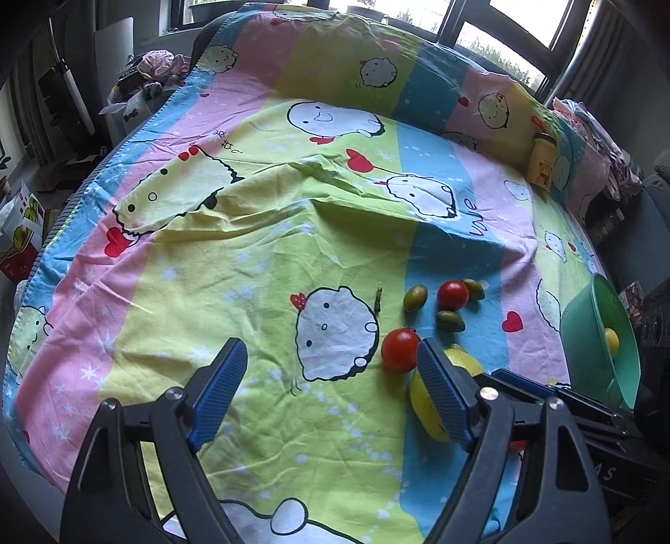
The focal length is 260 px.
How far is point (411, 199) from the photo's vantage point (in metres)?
0.263

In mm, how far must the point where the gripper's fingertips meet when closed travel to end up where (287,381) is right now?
40

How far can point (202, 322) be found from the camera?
6.53 inches

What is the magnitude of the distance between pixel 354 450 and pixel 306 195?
0.705 feet

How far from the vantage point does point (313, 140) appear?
32.4 centimetres

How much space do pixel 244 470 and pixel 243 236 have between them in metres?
0.183

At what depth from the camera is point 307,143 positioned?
318mm

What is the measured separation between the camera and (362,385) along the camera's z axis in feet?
0.566

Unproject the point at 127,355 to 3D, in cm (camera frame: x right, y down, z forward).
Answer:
(-15.6, 6.1, 13.8)

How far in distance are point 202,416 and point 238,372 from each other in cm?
3.8

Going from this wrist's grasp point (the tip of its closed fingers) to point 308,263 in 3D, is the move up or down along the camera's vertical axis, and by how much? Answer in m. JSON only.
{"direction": "up", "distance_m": 0.042}

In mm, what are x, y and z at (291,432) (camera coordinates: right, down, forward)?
(-27, 95, 132)

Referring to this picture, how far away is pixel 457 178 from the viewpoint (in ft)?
1.110

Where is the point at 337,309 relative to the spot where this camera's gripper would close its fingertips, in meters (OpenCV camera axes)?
(0.002, -0.008, 0.064)

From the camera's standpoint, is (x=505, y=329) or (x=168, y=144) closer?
(x=505, y=329)

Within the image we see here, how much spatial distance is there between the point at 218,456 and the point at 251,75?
22.33 inches

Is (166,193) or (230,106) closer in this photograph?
(166,193)

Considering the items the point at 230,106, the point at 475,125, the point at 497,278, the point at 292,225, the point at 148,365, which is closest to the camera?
the point at 148,365

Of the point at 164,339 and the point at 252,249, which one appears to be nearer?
the point at 164,339

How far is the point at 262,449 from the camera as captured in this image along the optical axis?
0.109 meters

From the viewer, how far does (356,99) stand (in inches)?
16.92

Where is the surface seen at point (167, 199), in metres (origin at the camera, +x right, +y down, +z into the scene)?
(-0.177, -0.078, 0.221)

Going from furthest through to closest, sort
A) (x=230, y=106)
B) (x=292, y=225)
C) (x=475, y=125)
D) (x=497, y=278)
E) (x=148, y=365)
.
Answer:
(x=475, y=125) > (x=230, y=106) > (x=497, y=278) > (x=292, y=225) > (x=148, y=365)

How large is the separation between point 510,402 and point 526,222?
36.5 centimetres

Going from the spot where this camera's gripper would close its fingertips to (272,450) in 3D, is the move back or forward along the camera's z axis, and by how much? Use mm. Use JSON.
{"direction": "back", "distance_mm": 20}

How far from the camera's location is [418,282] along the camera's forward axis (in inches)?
9.15

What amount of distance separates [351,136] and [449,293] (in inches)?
9.90
